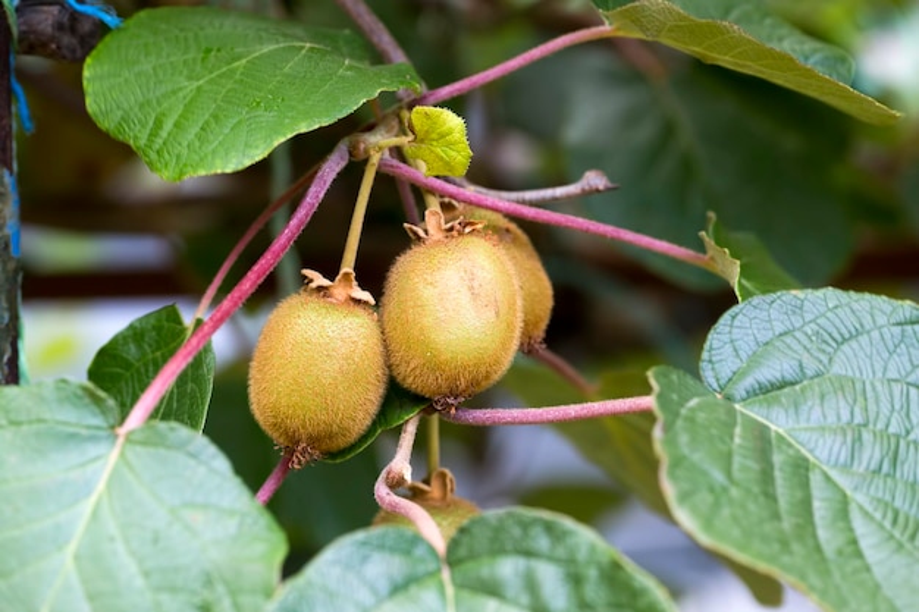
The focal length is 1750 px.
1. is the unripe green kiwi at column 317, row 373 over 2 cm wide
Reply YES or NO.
YES.
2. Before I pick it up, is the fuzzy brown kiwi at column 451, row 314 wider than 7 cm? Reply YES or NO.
NO.
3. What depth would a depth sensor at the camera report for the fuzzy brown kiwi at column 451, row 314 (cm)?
58.7
